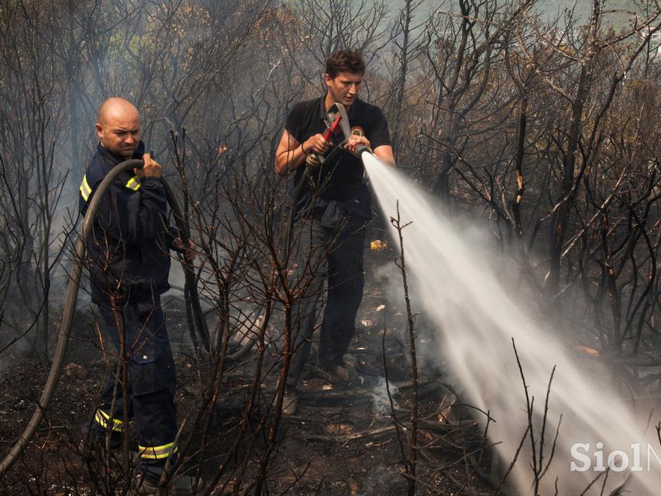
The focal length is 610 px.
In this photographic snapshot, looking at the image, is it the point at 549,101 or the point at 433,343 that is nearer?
the point at 433,343

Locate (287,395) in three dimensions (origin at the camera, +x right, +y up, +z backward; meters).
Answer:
(-0.28, -0.99, -4.09)

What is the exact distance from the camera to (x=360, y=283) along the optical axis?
425 centimetres

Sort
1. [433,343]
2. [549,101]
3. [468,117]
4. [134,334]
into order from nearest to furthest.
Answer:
1. [134,334]
2. [433,343]
3. [549,101]
4. [468,117]

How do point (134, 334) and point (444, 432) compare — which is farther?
point (444, 432)

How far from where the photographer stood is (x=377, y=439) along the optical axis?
12.0 ft

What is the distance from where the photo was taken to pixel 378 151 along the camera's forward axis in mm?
3946

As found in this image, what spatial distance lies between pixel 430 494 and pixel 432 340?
195 cm

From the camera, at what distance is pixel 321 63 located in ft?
29.4

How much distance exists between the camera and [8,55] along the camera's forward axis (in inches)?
190

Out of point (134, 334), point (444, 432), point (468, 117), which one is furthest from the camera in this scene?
point (468, 117)

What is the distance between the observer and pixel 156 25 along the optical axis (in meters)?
13.3

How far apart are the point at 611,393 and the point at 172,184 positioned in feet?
22.9

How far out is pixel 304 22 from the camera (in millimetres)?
15657

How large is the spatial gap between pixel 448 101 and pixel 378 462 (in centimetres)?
439

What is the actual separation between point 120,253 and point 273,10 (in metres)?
11.8

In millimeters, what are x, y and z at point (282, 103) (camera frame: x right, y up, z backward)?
(-678, 2045, -8678)

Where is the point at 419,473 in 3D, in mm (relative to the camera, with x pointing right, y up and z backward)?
(494, -1250, -3372)

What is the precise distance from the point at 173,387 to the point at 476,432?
179cm

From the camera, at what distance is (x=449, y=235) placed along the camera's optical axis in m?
5.94

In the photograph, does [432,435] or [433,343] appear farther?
[433,343]

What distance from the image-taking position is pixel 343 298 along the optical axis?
13.8 feet

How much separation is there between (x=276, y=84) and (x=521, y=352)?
1308 centimetres
